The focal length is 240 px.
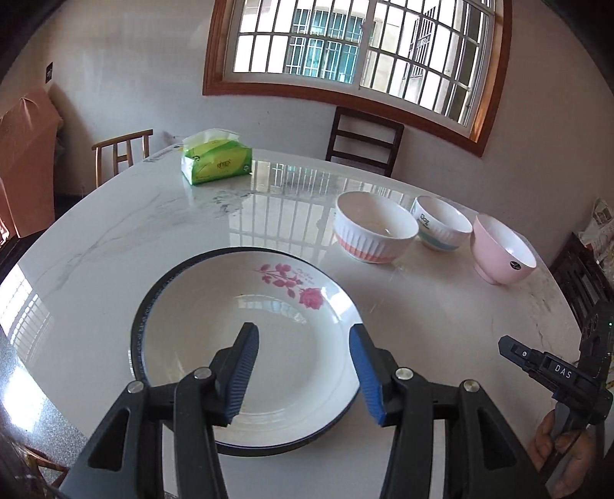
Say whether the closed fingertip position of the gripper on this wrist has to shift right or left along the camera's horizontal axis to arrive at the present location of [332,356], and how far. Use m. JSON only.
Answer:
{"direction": "right", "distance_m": 0.024}

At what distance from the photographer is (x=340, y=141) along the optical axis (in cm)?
103.8

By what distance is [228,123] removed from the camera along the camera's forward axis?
102.1 cm

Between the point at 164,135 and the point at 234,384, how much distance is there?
1.500 metres

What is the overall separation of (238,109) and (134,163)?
757 mm

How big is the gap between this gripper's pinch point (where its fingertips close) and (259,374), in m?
0.071

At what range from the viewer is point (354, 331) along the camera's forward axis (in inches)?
4.25

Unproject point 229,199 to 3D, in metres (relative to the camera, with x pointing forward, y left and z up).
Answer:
(0.378, 0.125, 0.112)

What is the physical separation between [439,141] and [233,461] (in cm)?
136.6

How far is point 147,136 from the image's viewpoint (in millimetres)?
979

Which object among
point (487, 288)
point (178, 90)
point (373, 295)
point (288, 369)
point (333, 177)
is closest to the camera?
point (288, 369)

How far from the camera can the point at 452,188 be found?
109.5 cm

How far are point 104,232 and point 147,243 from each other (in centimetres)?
10.6

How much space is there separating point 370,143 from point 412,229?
924mm

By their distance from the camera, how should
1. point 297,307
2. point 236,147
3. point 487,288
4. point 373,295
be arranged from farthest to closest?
point 236,147, point 487,288, point 373,295, point 297,307

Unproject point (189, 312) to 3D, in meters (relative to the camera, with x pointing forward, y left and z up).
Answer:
(0.183, 0.097, -0.040)

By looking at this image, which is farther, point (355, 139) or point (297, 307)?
point (355, 139)

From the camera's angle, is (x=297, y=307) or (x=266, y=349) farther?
(x=297, y=307)

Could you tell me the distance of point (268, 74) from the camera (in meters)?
0.929

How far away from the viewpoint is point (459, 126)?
3.038 feet

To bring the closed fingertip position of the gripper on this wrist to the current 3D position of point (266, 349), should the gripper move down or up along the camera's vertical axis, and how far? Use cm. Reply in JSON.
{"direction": "down", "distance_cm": 3.4}

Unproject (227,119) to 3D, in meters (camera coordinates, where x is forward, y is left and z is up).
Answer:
(1.008, 0.391, 0.755)

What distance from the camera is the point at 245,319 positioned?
201 millimetres

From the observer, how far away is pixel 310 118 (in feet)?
3.216

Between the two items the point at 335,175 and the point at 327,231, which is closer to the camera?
the point at 327,231

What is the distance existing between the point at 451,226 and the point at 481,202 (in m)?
1.138

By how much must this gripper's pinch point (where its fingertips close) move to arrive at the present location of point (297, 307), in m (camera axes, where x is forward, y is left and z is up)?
(0.084, 0.004, -0.004)
